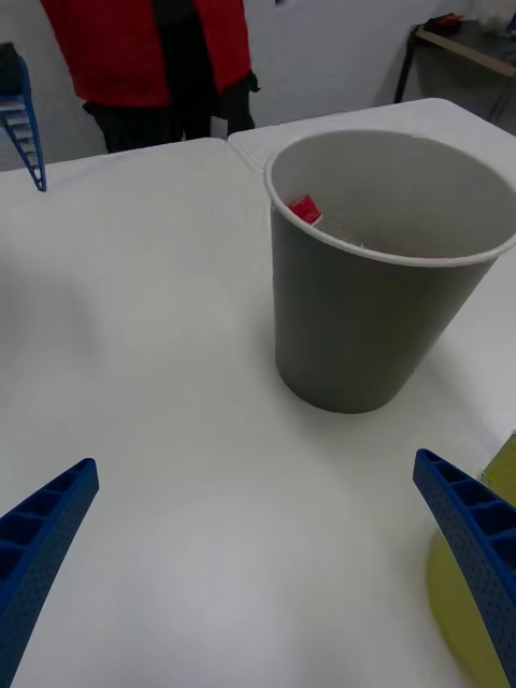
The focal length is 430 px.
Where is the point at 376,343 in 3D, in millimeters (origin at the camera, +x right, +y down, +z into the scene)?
(102, -3, 350)

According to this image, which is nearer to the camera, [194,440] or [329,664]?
[329,664]

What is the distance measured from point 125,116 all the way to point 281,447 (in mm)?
885

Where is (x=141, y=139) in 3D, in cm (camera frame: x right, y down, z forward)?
(-26.6, -49.4, 99.5)

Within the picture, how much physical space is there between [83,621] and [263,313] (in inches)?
14.85

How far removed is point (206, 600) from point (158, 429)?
0.544ft

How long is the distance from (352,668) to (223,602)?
108 mm

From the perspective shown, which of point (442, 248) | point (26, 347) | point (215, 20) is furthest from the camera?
point (215, 20)

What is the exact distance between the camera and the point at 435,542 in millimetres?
355

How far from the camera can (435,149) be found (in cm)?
39.2

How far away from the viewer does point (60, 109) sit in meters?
1.406

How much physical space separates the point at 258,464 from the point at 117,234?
424 millimetres

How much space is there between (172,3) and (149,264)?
1.986 ft

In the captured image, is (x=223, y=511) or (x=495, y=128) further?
(x=495, y=128)

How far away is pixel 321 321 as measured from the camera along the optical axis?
0.350m

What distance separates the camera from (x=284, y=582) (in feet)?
1.151

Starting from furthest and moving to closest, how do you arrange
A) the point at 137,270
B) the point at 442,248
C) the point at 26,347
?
the point at 137,270 → the point at 26,347 → the point at 442,248

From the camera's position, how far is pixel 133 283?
1.892 feet

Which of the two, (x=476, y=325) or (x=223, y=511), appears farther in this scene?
(x=476, y=325)

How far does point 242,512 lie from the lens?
387 mm

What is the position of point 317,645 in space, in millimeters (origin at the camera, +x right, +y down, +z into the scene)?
(50, 231, 323)

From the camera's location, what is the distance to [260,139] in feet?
2.853

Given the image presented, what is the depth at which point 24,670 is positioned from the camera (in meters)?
0.299
